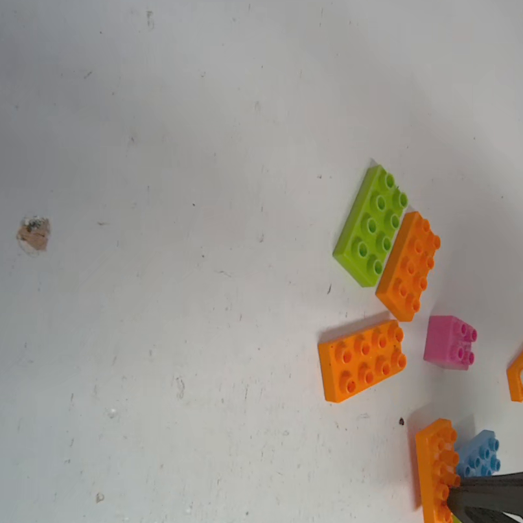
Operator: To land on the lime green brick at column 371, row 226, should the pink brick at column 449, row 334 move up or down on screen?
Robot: up
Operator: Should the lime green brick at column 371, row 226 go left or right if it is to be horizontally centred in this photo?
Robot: left
